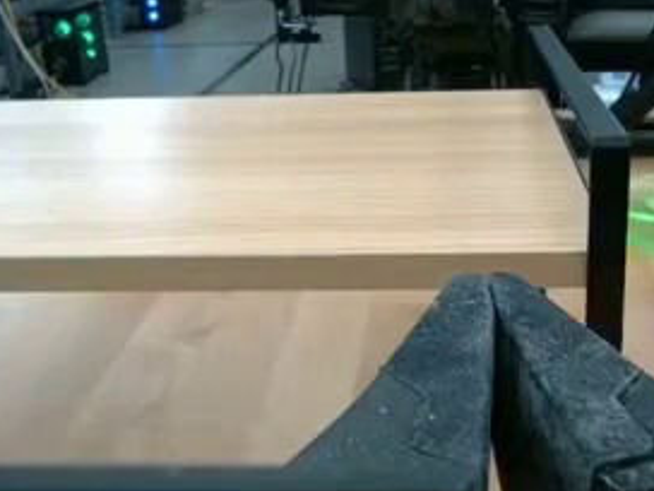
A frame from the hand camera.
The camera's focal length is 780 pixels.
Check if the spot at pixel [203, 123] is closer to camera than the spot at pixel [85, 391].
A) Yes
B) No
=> A
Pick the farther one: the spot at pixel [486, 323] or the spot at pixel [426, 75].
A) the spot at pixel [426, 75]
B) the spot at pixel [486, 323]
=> A
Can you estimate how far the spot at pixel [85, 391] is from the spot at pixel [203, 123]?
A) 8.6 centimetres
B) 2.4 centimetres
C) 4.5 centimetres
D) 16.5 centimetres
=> D
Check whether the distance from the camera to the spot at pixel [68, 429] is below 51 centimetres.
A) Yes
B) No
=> A
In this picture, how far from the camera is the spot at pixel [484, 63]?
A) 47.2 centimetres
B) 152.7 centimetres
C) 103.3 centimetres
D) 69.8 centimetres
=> D
